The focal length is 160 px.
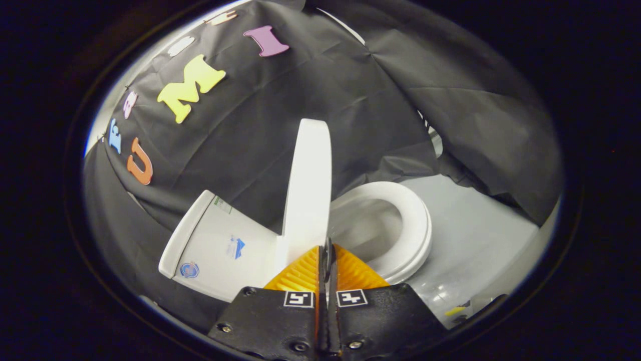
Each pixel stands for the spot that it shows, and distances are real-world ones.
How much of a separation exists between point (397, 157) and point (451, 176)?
0.396 metres

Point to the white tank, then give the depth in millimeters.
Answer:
(215, 240), 336 millimeters

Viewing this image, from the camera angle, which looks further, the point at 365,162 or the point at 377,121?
the point at 365,162

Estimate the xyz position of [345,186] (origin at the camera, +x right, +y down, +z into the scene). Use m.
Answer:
(0.150, 0.034, 1.166)

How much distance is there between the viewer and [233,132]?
2.414 ft

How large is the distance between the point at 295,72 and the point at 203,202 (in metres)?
0.813

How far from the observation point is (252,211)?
1049 mm

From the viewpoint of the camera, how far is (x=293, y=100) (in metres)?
0.748

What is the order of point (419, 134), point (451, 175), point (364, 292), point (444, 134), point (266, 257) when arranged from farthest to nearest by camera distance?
point (419, 134), point (451, 175), point (444, 134), point (266, 257), point (364, 292)

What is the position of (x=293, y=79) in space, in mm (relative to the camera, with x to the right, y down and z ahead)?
(-169, -625, 670)

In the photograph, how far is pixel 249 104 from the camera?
2.240ft

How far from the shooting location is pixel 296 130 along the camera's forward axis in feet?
2.809

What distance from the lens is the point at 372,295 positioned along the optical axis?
6.1 cm

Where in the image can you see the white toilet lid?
[308,185]

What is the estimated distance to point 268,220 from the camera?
112.8 cm

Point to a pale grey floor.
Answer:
(481, 235)

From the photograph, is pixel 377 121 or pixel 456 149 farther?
pixel 377 121

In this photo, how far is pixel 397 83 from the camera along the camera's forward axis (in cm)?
61.3

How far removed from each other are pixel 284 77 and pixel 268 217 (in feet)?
3.476

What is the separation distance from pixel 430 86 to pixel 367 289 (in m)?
0.682

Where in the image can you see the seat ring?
[413,225]
